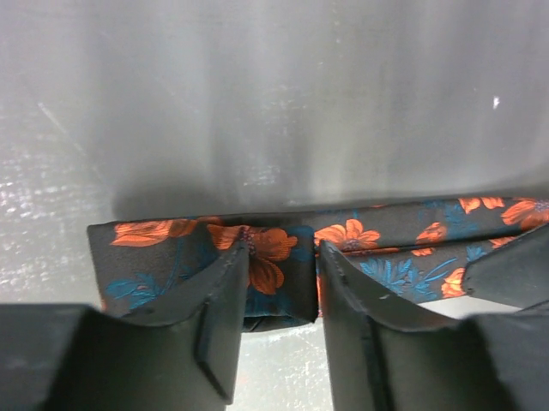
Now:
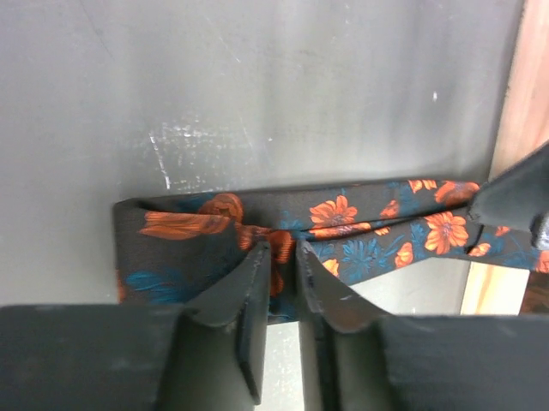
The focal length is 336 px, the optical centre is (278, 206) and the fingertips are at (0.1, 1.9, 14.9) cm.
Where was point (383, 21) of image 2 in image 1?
[398, 27]
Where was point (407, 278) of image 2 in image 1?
[463, 311]
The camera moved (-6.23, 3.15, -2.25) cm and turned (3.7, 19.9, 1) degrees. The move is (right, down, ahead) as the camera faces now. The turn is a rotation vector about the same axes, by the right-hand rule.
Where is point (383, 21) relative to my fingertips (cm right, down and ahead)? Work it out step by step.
Match in image 1: (398, 27)
Lens distortion: small
With the camera's turn undone = (398, 27) rotated by (-3.7, -19.9, -1) degrees = (272, 62)
Shift in x = 272 − 383 = -111 px
Pixels from centre = 272 − 278 = -6 px
Depth = (focal length × move right − pixels from centre × move ahead) / shift = (336 × (-6.23) − (-6) × (-2.25)) / (-111) = (-2093.28 − 13.5) / (-111) = -2106.78 / (-111) = 19.0 cm
Right of the camera = (x − centre x) × depth / focal length = (383 − 278) × 19.0 / 336 = 5.9 cm
Down from the camera = (y − centre y) × depth / focal length = (21 − 206) × 19.0 / 336 = -10.5 cm
Offset = (right, down, depth) − fingertips = (5.9, -10.5, 19.0) − (0.1, 1.9, 14.9) = (5.8, -12.4, 4.1) cm
Between the fingers? no
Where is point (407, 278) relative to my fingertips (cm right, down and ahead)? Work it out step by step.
Match in image 1: (463, 311)
Lens distortion: small
With the camera's turn undone = (463, 311) rotated by (-3.7, -19.9, -1) degrees = (335, 320)
Shift in x = 335 − 407 = -72 px
Pixels from centre = 335 − 278 = 57 px
Depth = (focal length × move right − pixels from centre × move ahead) / shift = (336 × (-6.23) − 57 × (-2.25)) / (-72) = (-2093.28 − (-128.25)) / (-72) = -1965.03 / (-72) = 27.3 cm
Right of the camera = (x − centre x) × depth / focal length = (407 − 278) × 27.3 / 336 = 10.5 cm
Down from the camera = (y − centre y) × depth / focal length = (278 − 206) × 27.3 / 336 = 5.9 cm
Offset = (right, down, depth) − fingertips = (10.5, 5.9, 27.3) − (0.1, 1.9, 14.9) = (10.4, 4.0, 12.4) cm
Between the fingers? no
